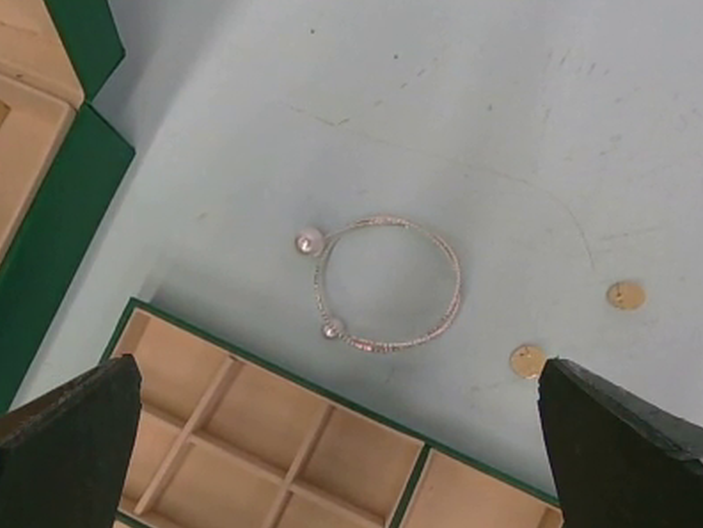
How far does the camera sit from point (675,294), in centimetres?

Roughly 32.3 centimetres from the viewpoint.

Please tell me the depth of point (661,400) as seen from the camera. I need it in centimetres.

It's 31.3 centimetres away.

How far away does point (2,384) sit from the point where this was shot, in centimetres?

Its depth is about 31.4 centimetres.

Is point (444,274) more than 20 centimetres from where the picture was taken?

Yes.

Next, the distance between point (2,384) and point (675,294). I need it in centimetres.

About 31.4 centimetres.

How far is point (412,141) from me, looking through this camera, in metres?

Around 0.345 metres.

